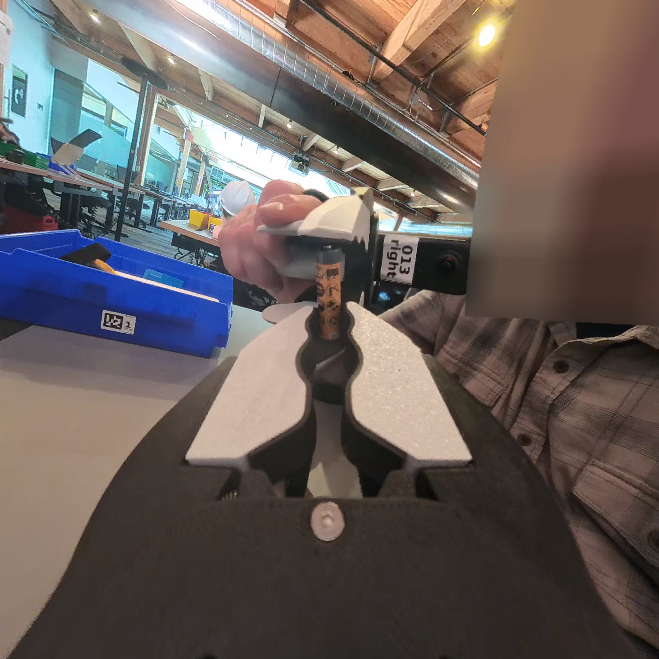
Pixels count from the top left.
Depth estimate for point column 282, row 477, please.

7 cm.

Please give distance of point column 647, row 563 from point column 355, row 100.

430 cm.

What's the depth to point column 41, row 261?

34 cm.

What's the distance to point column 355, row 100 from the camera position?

334 cm.

